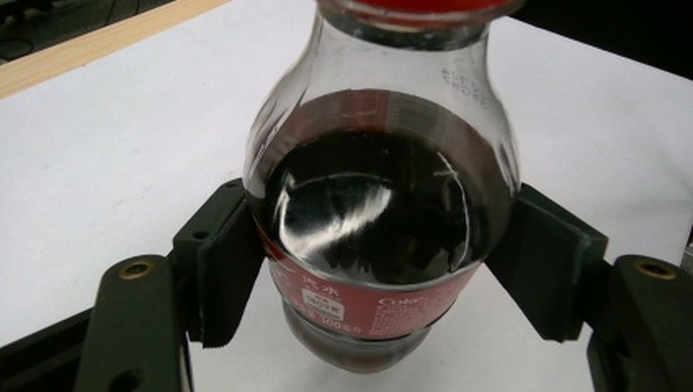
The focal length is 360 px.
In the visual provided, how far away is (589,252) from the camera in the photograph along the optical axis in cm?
7.6

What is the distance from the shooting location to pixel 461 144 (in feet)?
0.237

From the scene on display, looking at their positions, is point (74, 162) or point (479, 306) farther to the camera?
point (74, 162)

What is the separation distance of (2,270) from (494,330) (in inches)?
11.68

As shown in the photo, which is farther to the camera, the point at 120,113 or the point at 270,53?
the point at 270,53

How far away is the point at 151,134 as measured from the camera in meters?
0.288

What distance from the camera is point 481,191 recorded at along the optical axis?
7.6 cm

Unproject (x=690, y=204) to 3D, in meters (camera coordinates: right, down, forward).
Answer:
(0.258, 0.006, 0.265)

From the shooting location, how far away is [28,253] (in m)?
0.222

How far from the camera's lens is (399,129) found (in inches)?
2.77

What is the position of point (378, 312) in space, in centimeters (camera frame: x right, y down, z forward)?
(0.7, 2.7, 8.3)

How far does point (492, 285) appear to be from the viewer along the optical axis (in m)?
0.221

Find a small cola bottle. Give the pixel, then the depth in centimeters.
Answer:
(384,221), 7.2 centimeters

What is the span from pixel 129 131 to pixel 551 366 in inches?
13.36

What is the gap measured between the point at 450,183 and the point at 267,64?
0.322 metres

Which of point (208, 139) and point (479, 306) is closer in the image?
point (479, 306)

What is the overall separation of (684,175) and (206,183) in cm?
37.3

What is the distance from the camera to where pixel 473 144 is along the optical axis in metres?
0.073
